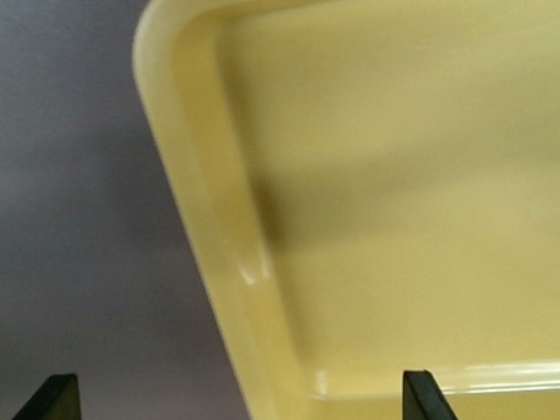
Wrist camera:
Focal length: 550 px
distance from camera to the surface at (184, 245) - 276mm
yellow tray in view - True
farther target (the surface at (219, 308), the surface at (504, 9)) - The surface at (219, 308)
